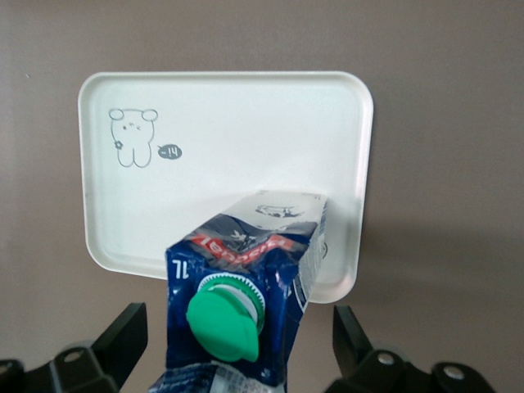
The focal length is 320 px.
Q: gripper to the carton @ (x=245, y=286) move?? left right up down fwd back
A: It needs 2 mm right, 25 mm up and 25 mm back.
